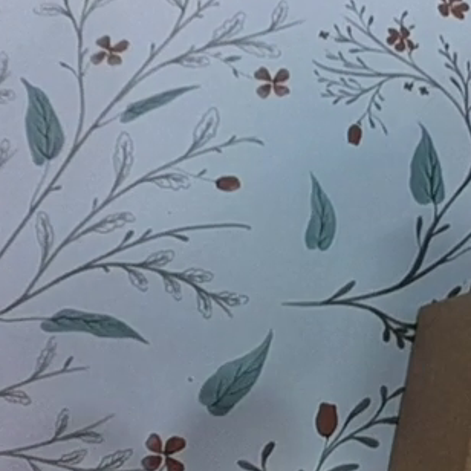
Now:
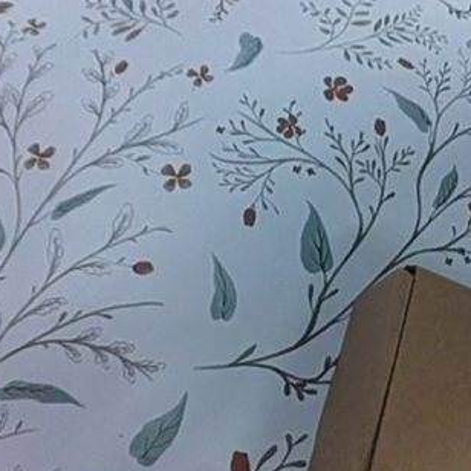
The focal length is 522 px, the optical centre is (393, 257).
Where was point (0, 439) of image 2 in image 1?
[45, 377]
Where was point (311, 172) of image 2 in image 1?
[423, 91]
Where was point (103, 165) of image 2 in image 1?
[185, 64]
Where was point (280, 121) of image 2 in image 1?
[391, 32]
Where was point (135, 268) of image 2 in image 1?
[218, 183]
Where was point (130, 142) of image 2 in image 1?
[219, 41]
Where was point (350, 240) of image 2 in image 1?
[464, 171]
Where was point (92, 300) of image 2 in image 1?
[165, 218]
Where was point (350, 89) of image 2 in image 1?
[466, 7]
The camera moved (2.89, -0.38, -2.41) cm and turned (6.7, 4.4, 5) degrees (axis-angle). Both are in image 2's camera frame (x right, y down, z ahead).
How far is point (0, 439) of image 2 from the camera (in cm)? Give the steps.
Same point in image 1: (45, 377)
Lens distortion: too large to triangulate
Depth ≈ 14.5 cm
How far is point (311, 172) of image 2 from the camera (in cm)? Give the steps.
Same point in image 1: (423, 91)
Lens distortion: too large to triangulate
Depth ≈ 23.2 cm
